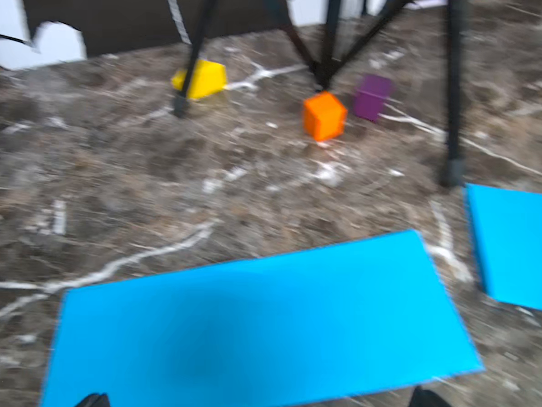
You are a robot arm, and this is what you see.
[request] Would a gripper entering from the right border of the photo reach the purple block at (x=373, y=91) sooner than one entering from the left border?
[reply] yes
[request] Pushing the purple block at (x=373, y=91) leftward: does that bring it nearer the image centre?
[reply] yes
